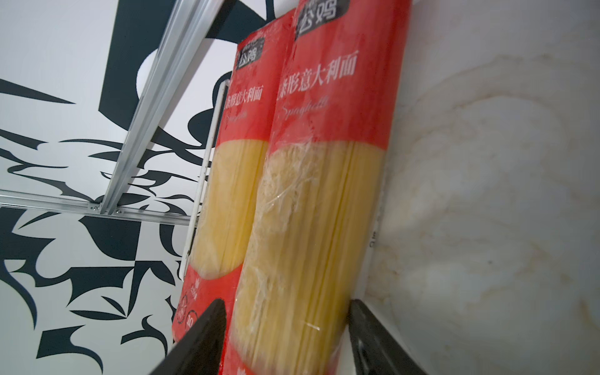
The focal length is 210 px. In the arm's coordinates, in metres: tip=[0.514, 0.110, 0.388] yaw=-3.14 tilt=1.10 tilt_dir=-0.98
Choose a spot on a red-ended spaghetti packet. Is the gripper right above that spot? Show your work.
Red-ended spaghetti packet: pixel (219, 246)
Where the gripper would land: (293, 309)
Gap right in the picture ≈ -0.082 m
Gap up in the picture ≈ 0.034 m
Picture right, in the arm's axes = (cos(yaw), sin(yaw)) = (cos(-3.14), sin(-3.14)) = (-1.000, -0.002)
Picture up, in the arm's axes = (-sin(yaw), cos(yaw)) = (0.002, -1.000)
Move = gap right * picture right + gap up * picture up = -0.082 * (-1.000, -0.002) + 0.034 * (0.002, -1.000) = (0.082, -0.034) m
New position = tip + move = (0.514, 0.110) + (0.082, -0.034) = (0.596, 0.076) m
Distance to move = sqrt(0.082^2 + (-0.034)^2) = 0.089 m
Lined up (within 0.02 m)? 0.089 >= 0.02, so no
